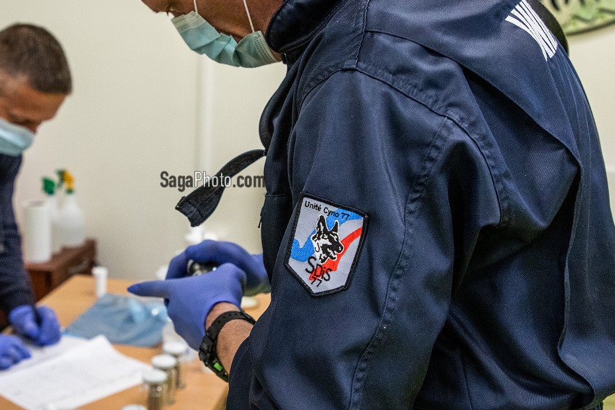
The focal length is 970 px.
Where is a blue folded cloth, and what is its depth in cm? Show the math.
Location: (122, 321)
Edges: (68, 326), (166, 321)
Apparent span = sqrt((166 - 68)^2 + (326 - 321)^2) = 98 px
Physical span ≈ 20.2 cm
Depth = focal length * physical span / apparent span = 970 * 20.2 / 98 = 199.9 cm
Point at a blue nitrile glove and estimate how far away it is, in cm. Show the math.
Location: (195, 298)
Edges: (129, 292), (243, 284)
Apparent span = sqrt((243 - 129)^2 + (292 - 284)^2) = 114 px
Physical span ≈ 14.6 cm
Depth = focal length * physical span / apparent span = 970 * 14.6 / 114 = 124.2 cm
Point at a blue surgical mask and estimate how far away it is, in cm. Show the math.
Location: (221, 40)
Edges: (184, 14), (274, 62)
Apparent span = sqrt((274 - 184)^2 + (62 - 14)^2) = 102 px
Physical span ≈ 12.8 cm
Depth = focal length * physical span / apparent span = 970 * 12.8 / 102 = 121.7 cm
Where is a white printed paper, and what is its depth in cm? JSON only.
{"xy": [70, 377], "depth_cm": 172.0}
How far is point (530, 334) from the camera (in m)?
1.009
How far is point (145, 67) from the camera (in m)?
2.452
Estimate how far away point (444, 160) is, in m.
0.931
